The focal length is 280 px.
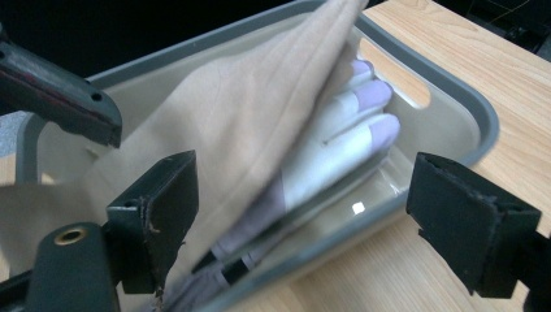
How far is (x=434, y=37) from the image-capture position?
34.3 cm

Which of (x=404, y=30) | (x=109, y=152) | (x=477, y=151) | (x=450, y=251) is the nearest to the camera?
(x=450, y=251)

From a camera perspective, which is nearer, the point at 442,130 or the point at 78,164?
the point at 442,130

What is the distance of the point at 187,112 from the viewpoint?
0.568 ft

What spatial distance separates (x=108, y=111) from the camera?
0.300ft

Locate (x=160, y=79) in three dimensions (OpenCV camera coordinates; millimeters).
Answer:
(-96, -63, 236)

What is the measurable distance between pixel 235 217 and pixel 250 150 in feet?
0.121

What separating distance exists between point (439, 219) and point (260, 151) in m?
0.091

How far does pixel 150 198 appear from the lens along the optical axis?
6.6cm

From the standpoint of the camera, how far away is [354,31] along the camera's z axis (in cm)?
24.0

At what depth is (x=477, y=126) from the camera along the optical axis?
0.553 ft

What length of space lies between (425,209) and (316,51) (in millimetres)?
95

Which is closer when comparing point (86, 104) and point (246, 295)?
point (86, 104)

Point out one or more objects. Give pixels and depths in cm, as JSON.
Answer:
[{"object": "tan glove", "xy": [221, 137], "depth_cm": 16.2}, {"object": "white glove", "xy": [338, 139], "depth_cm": 18.1}, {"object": "tray", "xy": [477, 120], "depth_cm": 16.9}]

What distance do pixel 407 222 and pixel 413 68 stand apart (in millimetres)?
115

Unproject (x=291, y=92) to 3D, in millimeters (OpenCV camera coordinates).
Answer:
(9, -33, 148)

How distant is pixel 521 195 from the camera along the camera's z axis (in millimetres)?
222

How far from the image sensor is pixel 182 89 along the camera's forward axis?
0.176 meters
